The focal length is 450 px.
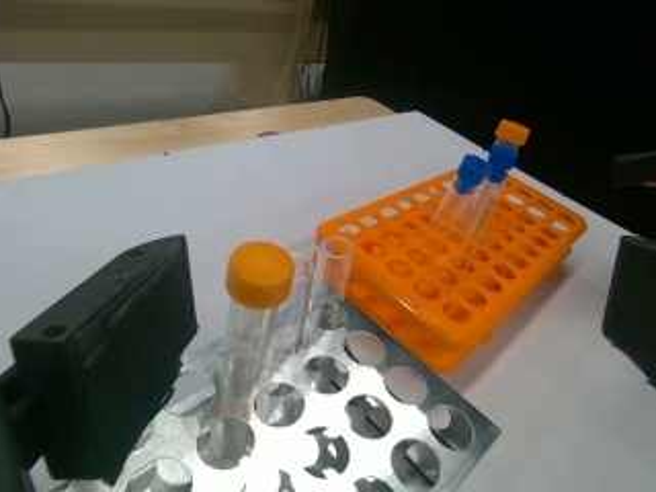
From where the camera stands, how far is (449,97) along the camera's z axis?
131.3 centimetres

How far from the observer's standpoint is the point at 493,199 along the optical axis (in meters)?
0.274

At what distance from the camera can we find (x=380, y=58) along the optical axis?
145.3 cm

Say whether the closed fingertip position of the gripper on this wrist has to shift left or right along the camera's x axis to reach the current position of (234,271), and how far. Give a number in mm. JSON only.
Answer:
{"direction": "left", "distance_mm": 44}

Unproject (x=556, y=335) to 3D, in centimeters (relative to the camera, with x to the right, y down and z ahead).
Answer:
(18.0, 7.0, 33.9)

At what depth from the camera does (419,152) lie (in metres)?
0.549

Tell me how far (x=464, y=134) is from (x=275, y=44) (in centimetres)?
91.5

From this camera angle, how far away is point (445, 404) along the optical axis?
17.9 cm

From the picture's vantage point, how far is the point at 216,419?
15.5 centimetres

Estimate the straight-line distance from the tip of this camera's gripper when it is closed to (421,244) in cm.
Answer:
19.7

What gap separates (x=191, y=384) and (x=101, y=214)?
22.6 centimetres

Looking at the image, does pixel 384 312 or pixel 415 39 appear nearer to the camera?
pixel 384 312

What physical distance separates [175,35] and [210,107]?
544 mm

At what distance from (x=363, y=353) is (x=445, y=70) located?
1289 mm

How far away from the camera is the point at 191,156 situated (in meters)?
0.430

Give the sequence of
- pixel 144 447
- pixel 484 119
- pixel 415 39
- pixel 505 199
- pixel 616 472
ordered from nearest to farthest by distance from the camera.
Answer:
pixel 144 447 → pixel 616 472 → pixel 505 199 → pixel 484 119 → pixel 415 39

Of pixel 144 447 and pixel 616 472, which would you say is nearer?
pixel 144 447

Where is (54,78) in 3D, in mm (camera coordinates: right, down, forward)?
(-1171, -717, 1962)

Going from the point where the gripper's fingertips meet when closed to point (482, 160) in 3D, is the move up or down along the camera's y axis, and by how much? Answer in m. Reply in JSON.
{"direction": "up", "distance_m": 0.051}

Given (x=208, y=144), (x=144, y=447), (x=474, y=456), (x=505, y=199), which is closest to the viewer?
(x=144, y=447)

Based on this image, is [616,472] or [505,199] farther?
[505,199]

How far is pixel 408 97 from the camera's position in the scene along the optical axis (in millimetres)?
1431

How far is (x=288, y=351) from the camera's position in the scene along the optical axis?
0.184 meters

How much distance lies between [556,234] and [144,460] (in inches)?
13.48

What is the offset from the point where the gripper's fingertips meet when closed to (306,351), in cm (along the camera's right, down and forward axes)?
(-2.5, 4.2, 7.5)

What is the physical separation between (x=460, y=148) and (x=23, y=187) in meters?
0.481

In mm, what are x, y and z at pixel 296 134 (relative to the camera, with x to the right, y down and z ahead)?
(-36, -129, 518)
